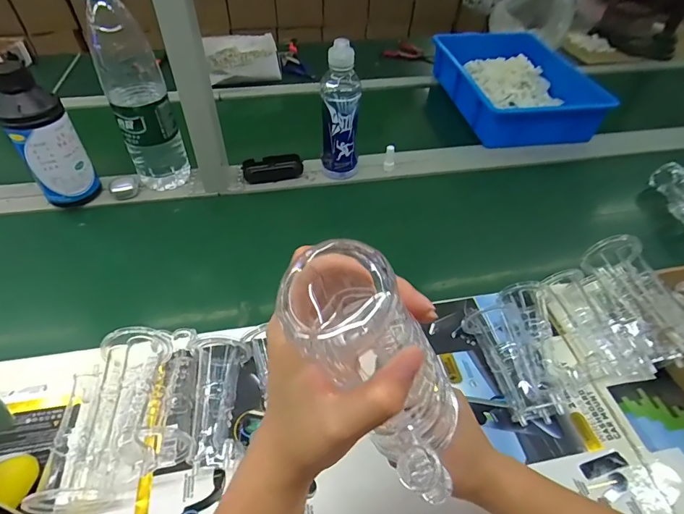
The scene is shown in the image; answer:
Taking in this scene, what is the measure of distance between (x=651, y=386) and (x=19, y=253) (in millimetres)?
1040

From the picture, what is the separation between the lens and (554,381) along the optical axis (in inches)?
19.01

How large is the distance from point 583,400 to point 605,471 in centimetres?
7.9

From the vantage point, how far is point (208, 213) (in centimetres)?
85.3

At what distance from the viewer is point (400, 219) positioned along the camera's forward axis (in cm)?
102.1

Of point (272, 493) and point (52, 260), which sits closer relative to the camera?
point (272, 493)

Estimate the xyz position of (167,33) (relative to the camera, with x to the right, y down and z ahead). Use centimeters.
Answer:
(-23.3, -29.8, 54.9)

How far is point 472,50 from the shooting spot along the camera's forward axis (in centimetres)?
107.1

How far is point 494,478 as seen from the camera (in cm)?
33.3

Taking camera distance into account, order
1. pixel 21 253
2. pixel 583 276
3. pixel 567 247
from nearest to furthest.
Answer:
1. pixel 583 276
2. pixel 21 253
3. pixel 567 247

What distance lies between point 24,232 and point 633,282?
98.9cm

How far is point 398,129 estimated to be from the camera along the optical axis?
1.25 m

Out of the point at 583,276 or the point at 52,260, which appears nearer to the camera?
the point at 583,276

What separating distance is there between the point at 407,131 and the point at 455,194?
387 millimetres

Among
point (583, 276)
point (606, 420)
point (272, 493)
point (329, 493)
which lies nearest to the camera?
point (272, 493)

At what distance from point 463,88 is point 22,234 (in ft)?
3.18

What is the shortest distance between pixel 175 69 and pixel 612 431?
0.72m

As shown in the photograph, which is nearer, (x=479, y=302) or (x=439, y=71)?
(x=479, y=302)

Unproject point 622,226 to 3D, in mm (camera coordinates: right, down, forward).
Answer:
(565, -62, 828)

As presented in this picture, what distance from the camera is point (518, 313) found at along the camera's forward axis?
51.8cm

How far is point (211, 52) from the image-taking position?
113.6 cm

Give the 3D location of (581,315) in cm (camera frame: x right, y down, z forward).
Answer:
(30.2, 7.3, 51.7)

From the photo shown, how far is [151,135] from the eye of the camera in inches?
26.27
